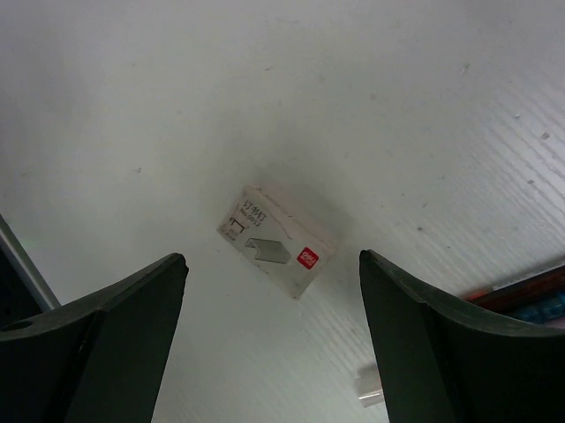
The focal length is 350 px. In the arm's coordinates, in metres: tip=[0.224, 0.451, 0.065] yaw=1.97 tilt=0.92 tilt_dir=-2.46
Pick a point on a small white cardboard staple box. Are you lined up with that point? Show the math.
Small white cardboard staple box: at (274, 240)
Spot straight below the gripper: (285, 254)
Gap right in the picture ≈ -0.006 m
Gap up in the picture ≈ 0.007 m
Picture right, in the arm's axes = (cos(yaw), sin(yaw)) = (cos(1.97), sin(1.97)) = (-0.389, 0.921)
Picture up, in the arm's axes = (-sin(yaw), cos(yaw)) = (-0.921, -0.389)
Move = gap right · picture right + gap up · picture up = -0.006 · (-0.389, 0.921) + 0.007 · (-0.921, -0.389) = (-0.004, -0.008) m
New position = tip + move = (0.224, 0.451) + (-0.004, -0.008) = (0.220, 0.443) m
Distance to move = √((-0.004)² + (-0.008)²) = 0.009 m
Lined up (within 0.02 m)? 0.009 < 0.02, so yes
